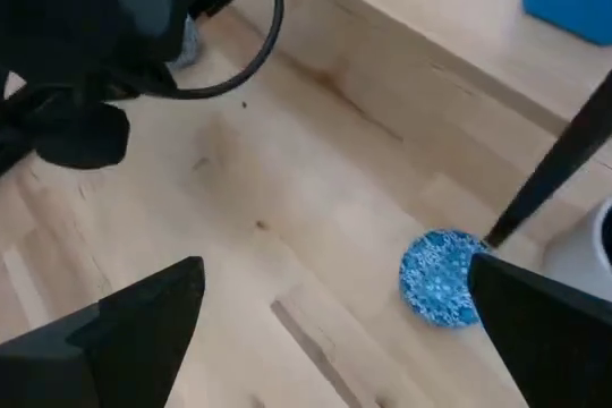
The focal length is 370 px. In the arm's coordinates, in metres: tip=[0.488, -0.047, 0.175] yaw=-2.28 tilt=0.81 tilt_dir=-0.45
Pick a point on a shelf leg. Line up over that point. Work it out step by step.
Shelf leg: pixel (571, 149)
Where the gripper would land: (379, 328)
Gap right in the picture ≈ 0.091 m
Gap up in the picture ≈ 0.053 m
Picture right, in the arm's axes = (cos(yaw), sin(yaw)) = (cos(-2.28), sin(-2.28)) = (-0.651, -0.759)
Picture up, in the arm's axes = (-sin(yaw), cos(yaw)) = (0.759, -0.651)
Move = gap right * picture right + gap up * picture up = 0.091 * (-0.651, -0.759) + 0.053 * (0.759, -0.651) = (-0.019, -0.104) m
Target = tip + move = (0.488, -0.047) + (-0.019, -0.104) = (0.469, -0.151) m
Length of the move = sqrt((-0.019)^2 + (-0.104)^2) = 0.106 m
Lined up already (within 0.02 m)? 0.106 >= 0.02, so no
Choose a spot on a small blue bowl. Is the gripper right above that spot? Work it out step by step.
Small blue bowl: pixel (443, 278)
Where the gripper would land: (379, 328)
Gap right in the picture ≈ 0.044 m
Gap up in the picture ≈ 0.025 m
Picture right, in the arm's axes = (cos(yaw), sin(yaw)) = (cos(-2.28), sin(-2.28)) = (-0.651, -0.759)
Picture up, in the arm's axes = (-sin(yaw), cos(yaw)) = (0.759, -0.651)
Move = gap right * picture right + gap up * picture up = 0.044 * (-0.651, -0.759) + 0.025 * (0.759, -0.651) = (-0.010, -0.050) m
Target = tip + move = (0.488, -0.047) + (-0.010, -0.050) = (0.478, -0.097) m
Length of the move = sqrt((-0.010)^2 + (-0.050)^2) = 0.051 m
Lined up (within 0.02 m)? 0.051 >= 0.02, so no
